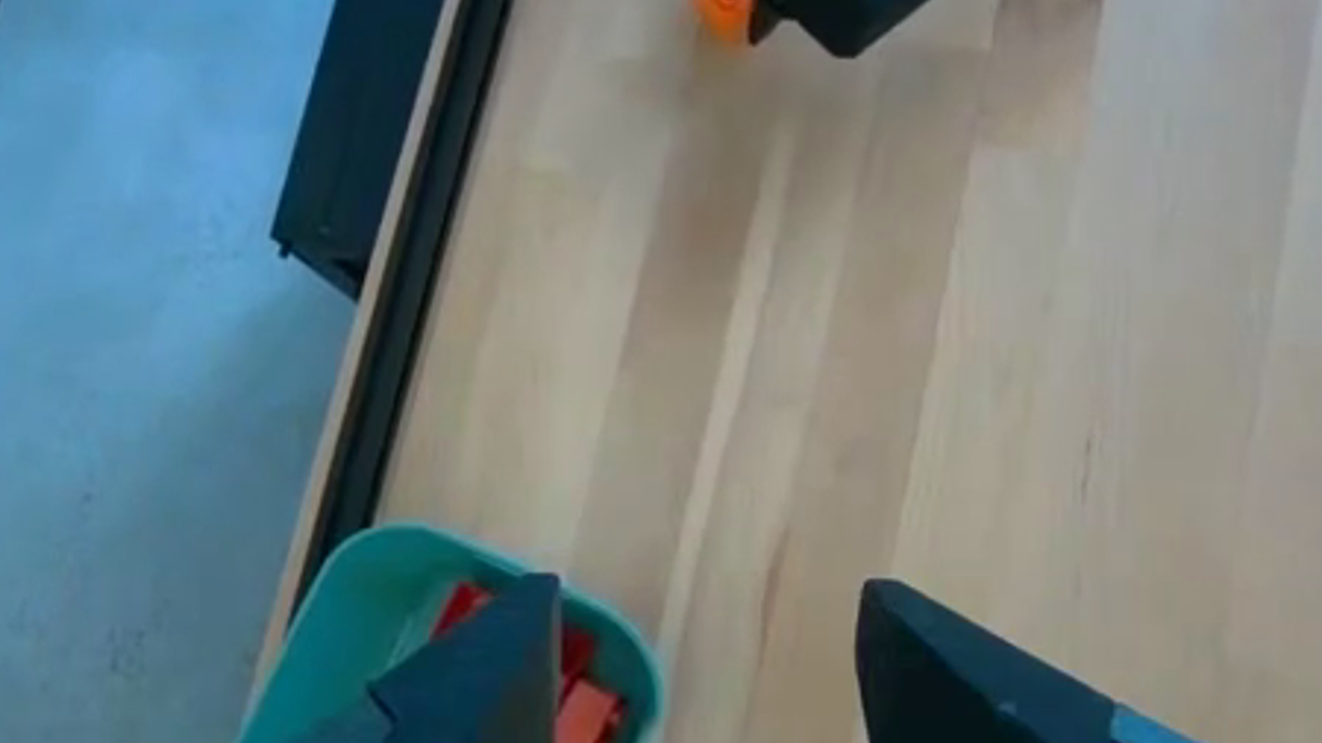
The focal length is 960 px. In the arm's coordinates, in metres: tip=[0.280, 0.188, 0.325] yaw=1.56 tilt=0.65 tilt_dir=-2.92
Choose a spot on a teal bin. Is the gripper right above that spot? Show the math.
Teal bin: pixel (392, 574)
Where the gripper would land: (780, 704)
Offset right in the image ≈ -0.161 m
Offset up in the image ≈ 0.053 m
Image right, in the arm's axes = (cos(yaw), sin(yaw)) = (cos(1.56), sin(1.56)) = (0.011, 1.000)
Image up, in the arm's axes = (-sin(yaw), cos(yaw)) = (-1.000, 0.011)
Move = offset right × image right + offset up × image up = -0.161 × (0.011, 1.000) + 0.053 × (-1.000, 0.011) = (-0.055, -0.160) m
Target = tip + move = (0.280, 0.188) + (-0.055, -0.160) = (0.225, 0.028) m
Distance to move = √((-0.055)² + (-0.160)²) = 0.169 m
Lined up (within 0.02 m)? 0.169 ≥ 0.02, so no
